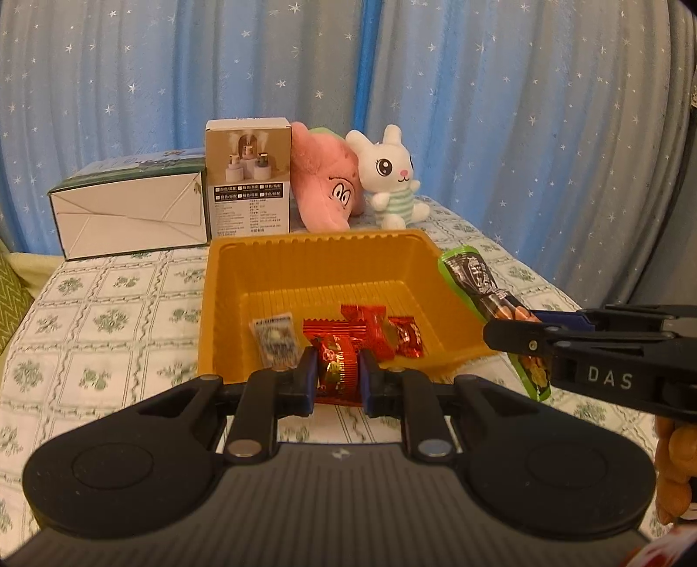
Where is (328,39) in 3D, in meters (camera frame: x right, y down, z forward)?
(-0.024, -0.494, 0.549)

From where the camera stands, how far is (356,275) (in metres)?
0.423

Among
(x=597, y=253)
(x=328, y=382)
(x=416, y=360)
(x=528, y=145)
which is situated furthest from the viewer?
(x=597, y=253)

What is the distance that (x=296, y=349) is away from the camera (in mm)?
303

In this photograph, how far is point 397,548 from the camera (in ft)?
0.115

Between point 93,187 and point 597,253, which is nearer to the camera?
point 93,187

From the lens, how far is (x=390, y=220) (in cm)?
54.5

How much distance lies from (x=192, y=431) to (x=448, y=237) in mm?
585

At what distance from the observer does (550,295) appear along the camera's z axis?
0.456m

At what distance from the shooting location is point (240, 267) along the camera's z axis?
14.78 inches

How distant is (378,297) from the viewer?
41.3cm

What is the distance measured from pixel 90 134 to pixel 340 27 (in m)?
0.710

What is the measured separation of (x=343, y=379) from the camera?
0.137m

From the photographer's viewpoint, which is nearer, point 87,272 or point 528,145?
point 87,272

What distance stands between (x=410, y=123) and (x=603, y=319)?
2.167 feet

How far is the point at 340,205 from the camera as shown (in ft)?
1.736

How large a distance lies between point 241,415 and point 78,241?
0.530 m

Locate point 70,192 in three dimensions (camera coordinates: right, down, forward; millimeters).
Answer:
(-419, -129, 364)

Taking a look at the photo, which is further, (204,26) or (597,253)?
(597,253)

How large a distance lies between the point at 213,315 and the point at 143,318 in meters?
0.141

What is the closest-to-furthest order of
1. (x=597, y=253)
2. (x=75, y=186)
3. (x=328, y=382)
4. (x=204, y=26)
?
(x=328, y=382) < (x=75, y=186) < (x=204, y=26) < (x=597, y=253)

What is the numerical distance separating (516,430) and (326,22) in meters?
0.734

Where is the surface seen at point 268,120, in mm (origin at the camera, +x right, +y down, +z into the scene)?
(-119, -259, 490)
